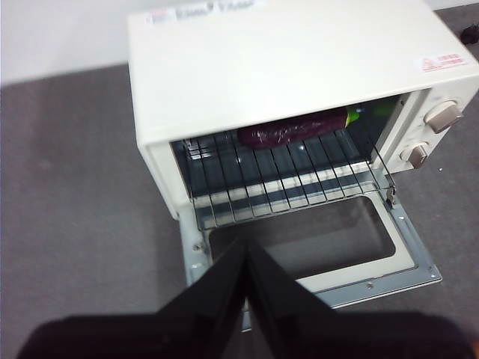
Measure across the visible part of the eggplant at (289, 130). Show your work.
Actual size ≈ 14.5 cm
Edge pixels: (239, 141), (347, 119)
Apparent size = √((347 − 239)² + (141 − 119)²) = 110 px
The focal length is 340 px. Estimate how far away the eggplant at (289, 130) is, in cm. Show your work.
Distance = focal length × actual size ÷ apparent size = 340 × 14.5 ÷ 110 = 44.8 cm
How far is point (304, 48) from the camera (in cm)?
37.0
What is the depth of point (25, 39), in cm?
59.9
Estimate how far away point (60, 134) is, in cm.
58.4
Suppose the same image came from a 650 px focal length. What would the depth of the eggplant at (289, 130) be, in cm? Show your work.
Distance = focal length × actual size ÷ apparent size = 650 × 14.5 ÷ 110 = 85.7 cm
